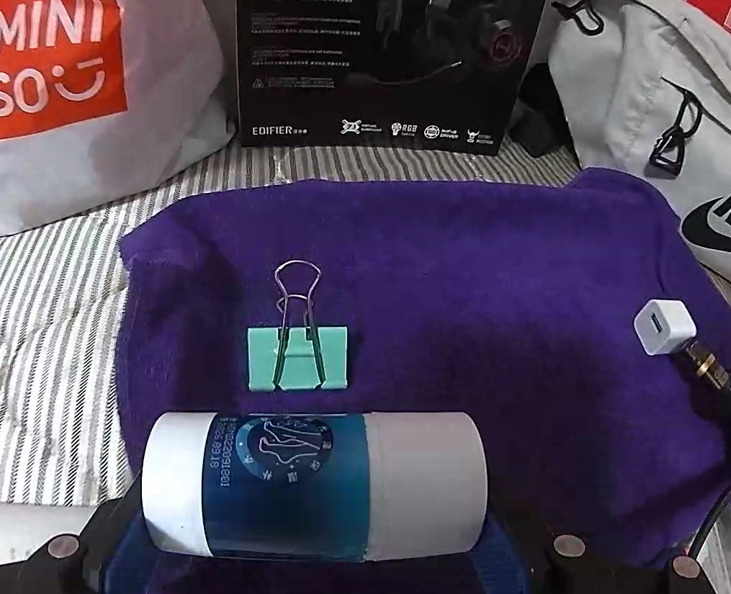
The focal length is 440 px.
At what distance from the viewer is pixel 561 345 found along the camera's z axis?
0.723 ft

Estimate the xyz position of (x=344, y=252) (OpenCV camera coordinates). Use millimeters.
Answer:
(-11, -23, 232)

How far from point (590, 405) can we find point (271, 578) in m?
0.17

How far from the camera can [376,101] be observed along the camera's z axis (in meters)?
0.30

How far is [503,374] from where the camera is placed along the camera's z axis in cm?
20.3

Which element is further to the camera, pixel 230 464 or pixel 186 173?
pixel 186 173

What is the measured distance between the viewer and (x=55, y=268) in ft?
0.71

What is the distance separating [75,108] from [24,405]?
0.495 feet

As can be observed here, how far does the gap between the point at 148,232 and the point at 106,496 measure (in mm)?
120

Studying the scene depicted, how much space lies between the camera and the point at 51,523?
126 millimetres

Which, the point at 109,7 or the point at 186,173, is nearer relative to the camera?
the point at 109,7

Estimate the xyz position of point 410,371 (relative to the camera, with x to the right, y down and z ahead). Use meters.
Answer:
(0.021, 0.033, 0.197)

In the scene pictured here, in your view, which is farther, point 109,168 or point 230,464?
point 109,168

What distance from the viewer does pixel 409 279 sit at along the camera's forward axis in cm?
23.4

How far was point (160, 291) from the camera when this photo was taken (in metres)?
0.16

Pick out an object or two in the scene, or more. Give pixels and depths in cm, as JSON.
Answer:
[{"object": "white shopping bag", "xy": [34, 44], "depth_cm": 13.9}, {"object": "white plug", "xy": [662, 328], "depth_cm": 21.6}, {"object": "striped sheet", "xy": [20, 346], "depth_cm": 18.0}, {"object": "green binder clip", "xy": [299, 357], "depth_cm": 17.9}, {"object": "purple towel", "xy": [467, 303], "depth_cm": 22.9}, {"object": "black box", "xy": [395, 1], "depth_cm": 24.0}]

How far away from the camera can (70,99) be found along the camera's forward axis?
0.17m

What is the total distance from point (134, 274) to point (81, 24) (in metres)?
0.12
